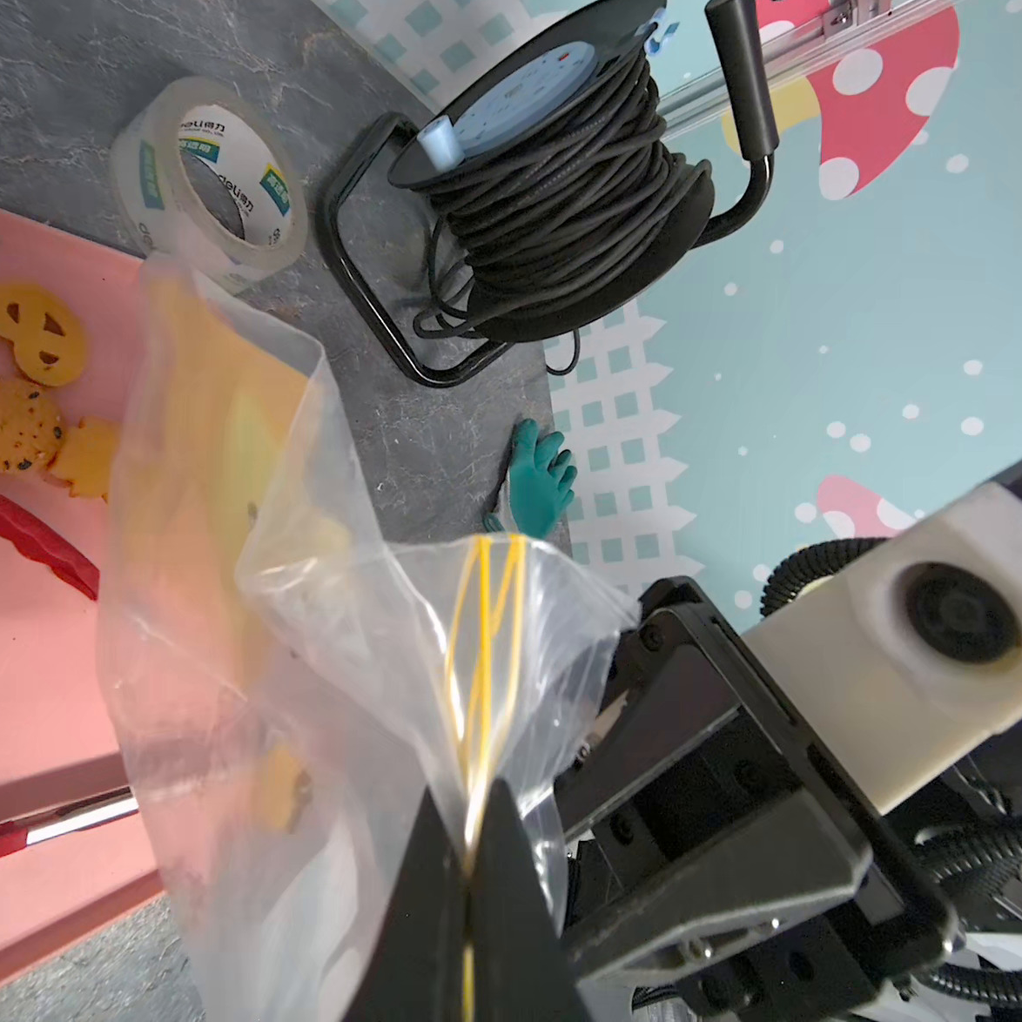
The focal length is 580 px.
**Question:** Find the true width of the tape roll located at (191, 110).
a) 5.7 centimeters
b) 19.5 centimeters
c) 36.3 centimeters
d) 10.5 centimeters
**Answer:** d) 10.5 centimeters

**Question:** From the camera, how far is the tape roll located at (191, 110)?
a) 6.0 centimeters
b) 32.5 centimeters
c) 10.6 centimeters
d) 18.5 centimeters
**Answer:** b) 32.5 centimeters

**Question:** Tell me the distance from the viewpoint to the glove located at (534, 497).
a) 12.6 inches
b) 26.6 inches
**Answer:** b) 26.6 inches

